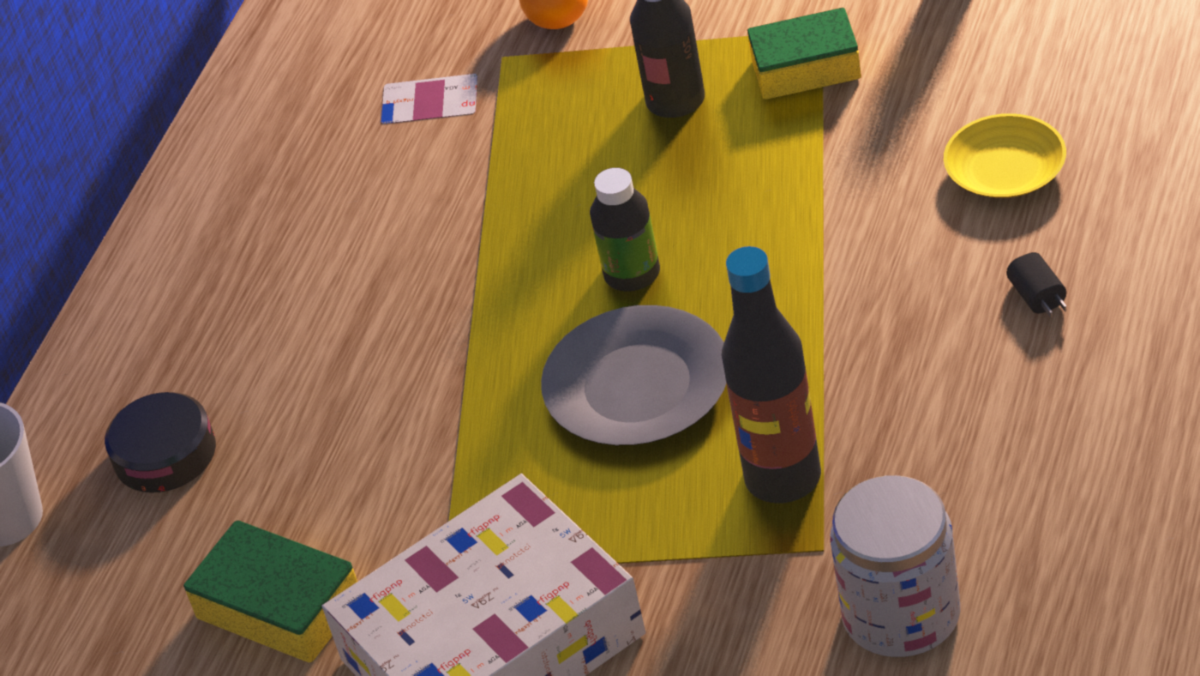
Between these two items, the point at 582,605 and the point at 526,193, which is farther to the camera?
the point at 526,193

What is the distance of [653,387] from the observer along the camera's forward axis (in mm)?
2324

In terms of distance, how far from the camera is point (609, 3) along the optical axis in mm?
2678

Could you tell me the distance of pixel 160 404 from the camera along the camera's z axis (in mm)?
2355

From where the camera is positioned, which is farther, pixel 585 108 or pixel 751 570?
pixel 585 108

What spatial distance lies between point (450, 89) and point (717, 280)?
0.368 m

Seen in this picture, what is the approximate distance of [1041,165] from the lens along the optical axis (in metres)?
2.433

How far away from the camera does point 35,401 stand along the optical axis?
2.431 metres

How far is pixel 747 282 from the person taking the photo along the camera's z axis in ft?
6.809

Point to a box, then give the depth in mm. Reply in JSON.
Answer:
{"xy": [490, 598], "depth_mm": 2116}

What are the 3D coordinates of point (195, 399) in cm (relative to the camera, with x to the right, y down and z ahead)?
(-32.8, 5.0, 235.8)

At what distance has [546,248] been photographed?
246.1 cm

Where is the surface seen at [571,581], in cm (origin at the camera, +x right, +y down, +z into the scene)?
(-2.1, 17.7, 211.5)

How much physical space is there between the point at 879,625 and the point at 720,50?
0.707 m

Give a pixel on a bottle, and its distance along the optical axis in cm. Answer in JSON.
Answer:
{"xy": [623, 232], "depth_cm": 236.2}

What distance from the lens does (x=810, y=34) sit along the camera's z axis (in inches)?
100.04

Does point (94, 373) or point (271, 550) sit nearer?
point (271, 550)

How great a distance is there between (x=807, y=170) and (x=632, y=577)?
1.671 feet

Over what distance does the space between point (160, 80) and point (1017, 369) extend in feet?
3.368
